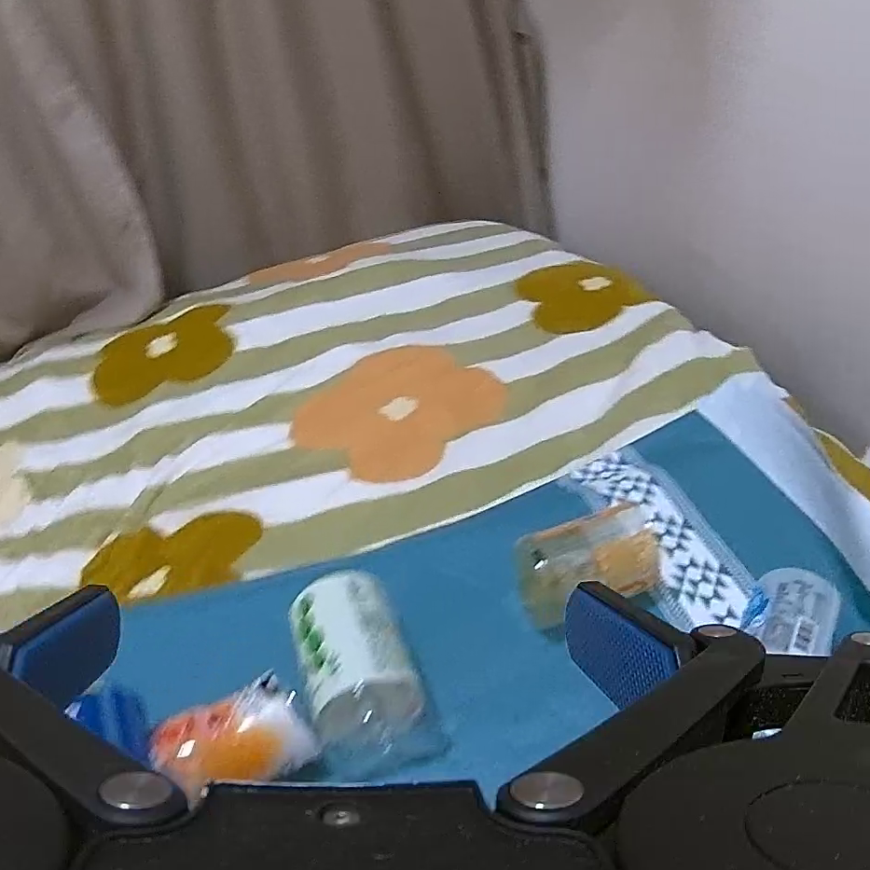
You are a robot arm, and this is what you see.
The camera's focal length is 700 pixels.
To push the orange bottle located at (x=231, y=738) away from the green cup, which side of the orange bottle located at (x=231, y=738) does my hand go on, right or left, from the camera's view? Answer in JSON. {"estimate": "right"}
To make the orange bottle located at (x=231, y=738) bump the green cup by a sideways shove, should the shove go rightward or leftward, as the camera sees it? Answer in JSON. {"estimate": "rightward"}
